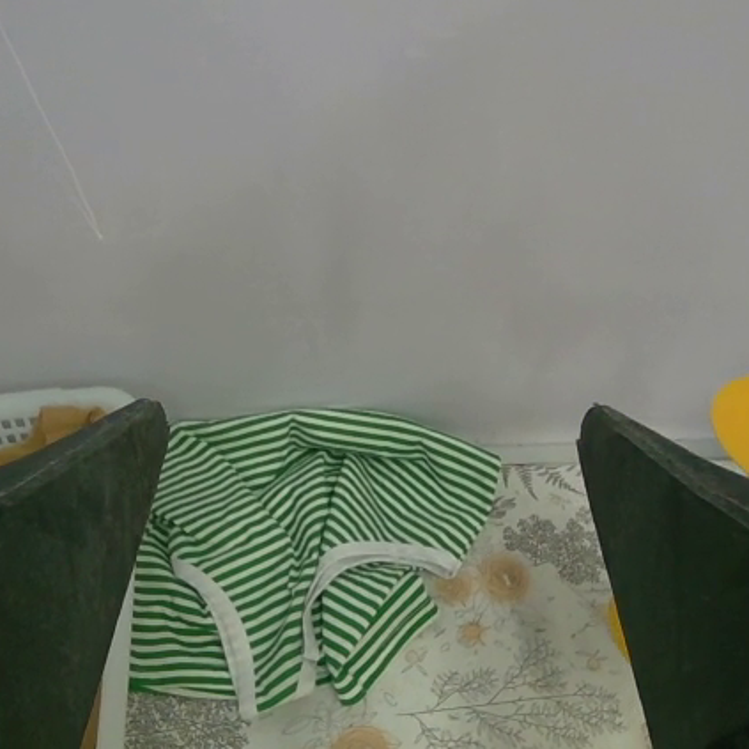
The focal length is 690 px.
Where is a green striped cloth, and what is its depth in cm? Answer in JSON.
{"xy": [296, 523], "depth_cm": 54.9}
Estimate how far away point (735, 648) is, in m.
0.085
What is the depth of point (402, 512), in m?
0.572
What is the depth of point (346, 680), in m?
0.466
